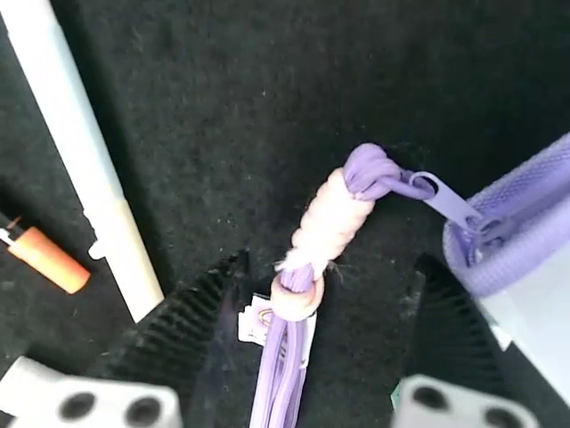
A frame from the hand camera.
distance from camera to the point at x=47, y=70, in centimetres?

Approximately 11.2 centimetres.

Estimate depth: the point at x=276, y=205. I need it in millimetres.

It's roughly 135 millimetres from the lens.

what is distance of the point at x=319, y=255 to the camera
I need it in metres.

About 0.130 metres.

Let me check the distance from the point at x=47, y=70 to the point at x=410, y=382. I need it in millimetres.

Just about 119 millimetres.

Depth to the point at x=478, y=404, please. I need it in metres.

0.074 metres, roughly.

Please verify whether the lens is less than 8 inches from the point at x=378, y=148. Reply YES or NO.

YES.

